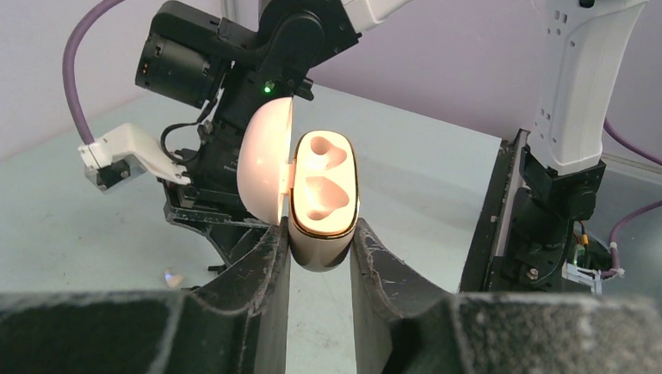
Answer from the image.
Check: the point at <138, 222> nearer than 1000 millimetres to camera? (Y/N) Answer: Y
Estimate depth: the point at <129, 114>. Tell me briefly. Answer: The camera is 711 millimetres from the point at <129, 114>.
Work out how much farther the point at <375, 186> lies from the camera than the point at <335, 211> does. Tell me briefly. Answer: It's 479 millimetres deeper.
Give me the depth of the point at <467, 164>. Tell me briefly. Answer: 662 millimetres, roughly.
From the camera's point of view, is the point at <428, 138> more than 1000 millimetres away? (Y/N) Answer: N
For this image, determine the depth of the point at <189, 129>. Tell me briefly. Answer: Estimated at 682 millimetres.
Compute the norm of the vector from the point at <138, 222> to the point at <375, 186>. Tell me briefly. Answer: I'd say 351 millimetres.
